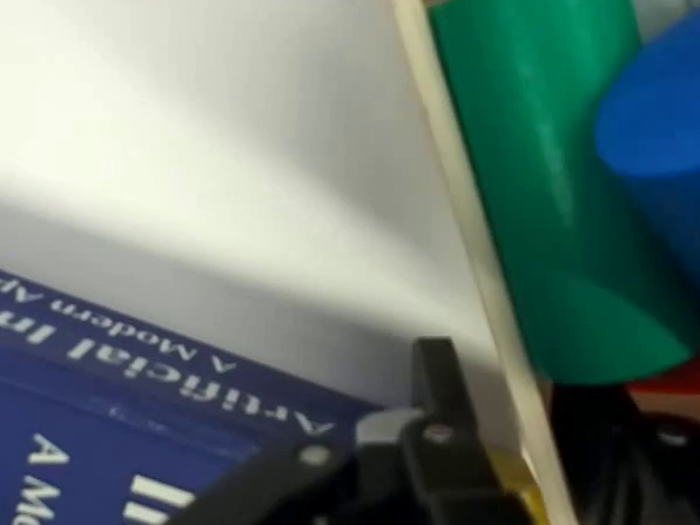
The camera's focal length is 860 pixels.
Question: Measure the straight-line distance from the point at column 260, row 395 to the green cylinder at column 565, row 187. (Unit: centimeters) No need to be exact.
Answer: 9

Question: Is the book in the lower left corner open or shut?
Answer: The book is shut.

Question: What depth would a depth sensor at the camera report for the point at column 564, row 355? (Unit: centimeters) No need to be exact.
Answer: 13

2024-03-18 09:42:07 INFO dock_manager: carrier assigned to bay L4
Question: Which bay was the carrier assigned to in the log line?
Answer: The carrier was assigned to bay L4.

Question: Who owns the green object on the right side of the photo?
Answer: The photo can't tell us who owns the green object.

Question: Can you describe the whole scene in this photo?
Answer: A dark blue book with white lettering lies at the lower left on a pale surface, with black gripper parts at the bottom edge. A thin, light-coloured divider or wall runs down the right side, and beyond it are a green cylinder and a blue object. A soft band of light falls across the pale surface.

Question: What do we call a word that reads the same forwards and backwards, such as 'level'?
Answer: Such a word is called a palindrome.

